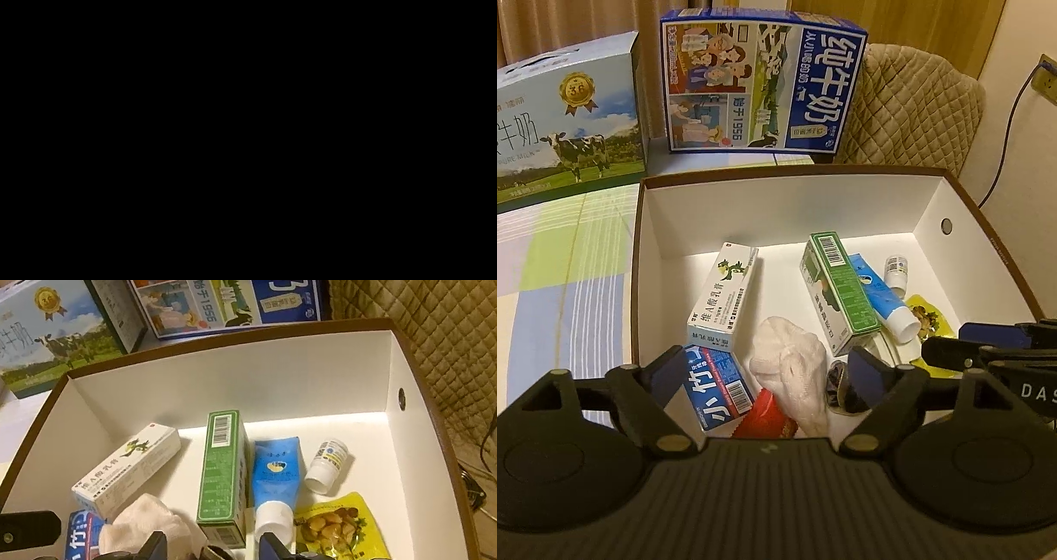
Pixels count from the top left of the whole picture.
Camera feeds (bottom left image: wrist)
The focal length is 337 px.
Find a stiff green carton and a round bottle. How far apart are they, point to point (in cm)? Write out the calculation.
Stiff green carton: pixel (220, 481), depth ≈ 26.8 cm
Round bottle: pixel (327, 463), depth ≈ 28.4 cm
Gap in the image plane ≈ 9.5 cm
Depth gap = 28.4 - 26.8 = 1.6 cm
Total distance = √(gap in the image plane² + depth gap²) = √(9.5² + 1.6²) = 9.6 cm
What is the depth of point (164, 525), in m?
0.27
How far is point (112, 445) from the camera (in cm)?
41.9
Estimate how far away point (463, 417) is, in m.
0.57
